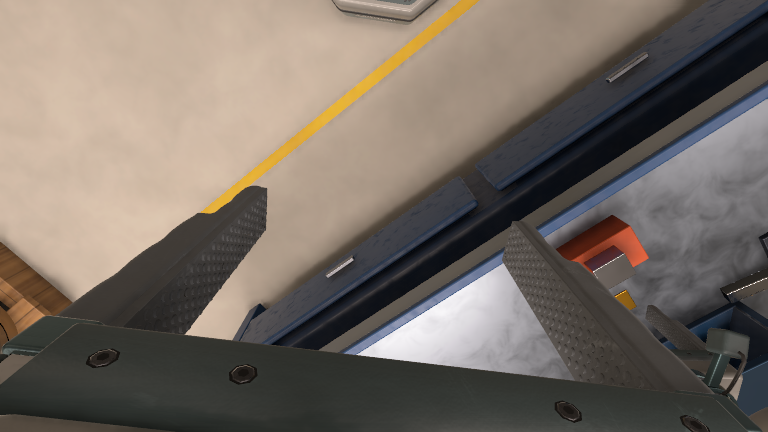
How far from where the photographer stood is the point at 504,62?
1434 mm

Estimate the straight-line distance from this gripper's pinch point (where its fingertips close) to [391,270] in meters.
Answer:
0.955

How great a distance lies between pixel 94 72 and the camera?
4.784 feet

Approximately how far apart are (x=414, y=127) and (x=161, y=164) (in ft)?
3.382

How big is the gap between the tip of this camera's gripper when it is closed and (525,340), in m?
0.744

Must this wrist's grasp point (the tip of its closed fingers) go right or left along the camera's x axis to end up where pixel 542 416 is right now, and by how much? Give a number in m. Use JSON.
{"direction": "right", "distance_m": 0.026}

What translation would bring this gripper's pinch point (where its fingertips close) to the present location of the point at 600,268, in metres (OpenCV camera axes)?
(0.369, 0.085, 0.460)

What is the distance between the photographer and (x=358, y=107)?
1.494 m

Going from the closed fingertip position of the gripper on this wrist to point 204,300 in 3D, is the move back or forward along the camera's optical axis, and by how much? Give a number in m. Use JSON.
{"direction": "back", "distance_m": 0.072}

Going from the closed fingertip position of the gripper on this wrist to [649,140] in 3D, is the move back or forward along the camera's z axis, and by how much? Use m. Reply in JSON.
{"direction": "forward", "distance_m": 0.528}

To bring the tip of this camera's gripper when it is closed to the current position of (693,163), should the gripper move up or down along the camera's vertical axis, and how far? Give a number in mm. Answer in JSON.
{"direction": "up", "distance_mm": 99}

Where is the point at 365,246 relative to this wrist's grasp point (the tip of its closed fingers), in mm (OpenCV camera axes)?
(-68, 103, 1173)

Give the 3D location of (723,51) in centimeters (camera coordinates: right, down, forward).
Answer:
(81.2, -39.3, 93.2)

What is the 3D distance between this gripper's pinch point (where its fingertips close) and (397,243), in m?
1.002

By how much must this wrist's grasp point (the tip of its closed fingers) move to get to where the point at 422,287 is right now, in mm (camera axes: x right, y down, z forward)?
(81, 150, 636)

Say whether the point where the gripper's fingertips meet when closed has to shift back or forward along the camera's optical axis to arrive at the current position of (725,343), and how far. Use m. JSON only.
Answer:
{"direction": "forward", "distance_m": 0.170}

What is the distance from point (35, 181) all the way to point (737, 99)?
2.246 meters

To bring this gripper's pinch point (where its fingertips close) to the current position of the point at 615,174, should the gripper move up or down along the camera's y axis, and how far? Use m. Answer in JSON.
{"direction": "up", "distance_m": 0.081}

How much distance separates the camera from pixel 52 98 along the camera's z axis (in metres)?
1.492

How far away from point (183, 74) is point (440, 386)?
1.678 meters
